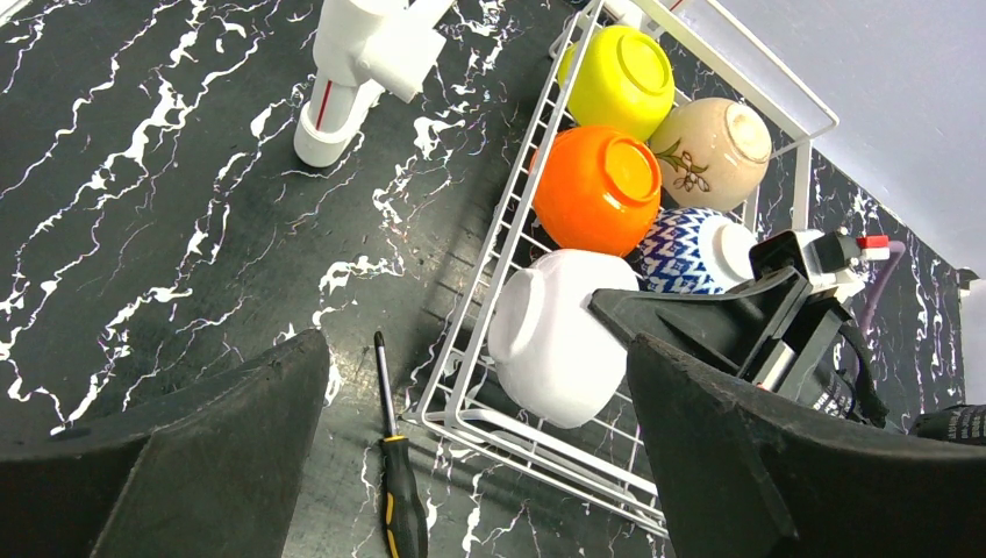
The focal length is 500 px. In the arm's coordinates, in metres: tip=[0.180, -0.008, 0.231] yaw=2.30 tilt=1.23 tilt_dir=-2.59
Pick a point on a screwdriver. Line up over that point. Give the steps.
Screwdriver: pixel (405, 523)
Spot straight below the gripper: (333, 399)
Offset right in the picture ~ 0.047 m
Offset up in the picture ~ -0.075 m
Picture right, in the arm's axes = (cos(yaw), sin(yaw)) = (cos(2.30), sin(2.30)) = (-0.666, 0.746)
Picture up, in the arm's axes = (-sin(yaw), cos(yaw)) = (-0.746, -0.666)
Move = offset right * picture right + offset up * picture up = 0.047 * (-0.666, 0.746) + (-0.075) * (-0.746, -0.666) = (0.025, 0.085) m
Goal = tip + move = (0.180, -0.008) + (0.025, 0.085) = (0.205, 0.077) m
Length of the move = sqrt(0.025**2 + 0.085**2) = 0.089 m
Lined up already (within 0.02 m)? 0.089 >= 0.02, so no
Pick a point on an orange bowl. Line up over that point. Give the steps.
Orange bowl: pixel (597, 197)
Spot straight below the gripper: (333, 399)
Offset right in the picture ~ 0.155 m
Offset up in the picture ~ 0.144 m
Picture right, in the arm's axes = (cos(yaw), sin(yaw)) = (cos(2.30), sin(2.30)) = (-0.666, 0.746)
Picture up, in the arm's axes = (-sin(yaw), cos(yaw)) = (-0.746, -0.666)
Move = offset right * picture right + offset up * picture up = 0.155 * (-0.666, 0.746) + 0.144 * (-0.746, -0.666) = (-0.211, 0.020) m
Goal = tip + move = (0.180, -0.008) + (-0.211, 0.020) = (-0.031, 0.012) m
Length of the move = sqrt((-0.211)**2 + 0.020**2) = 0.212 m
Lined up already (within 0.02 m)? 0.212 >= 0.02, so no
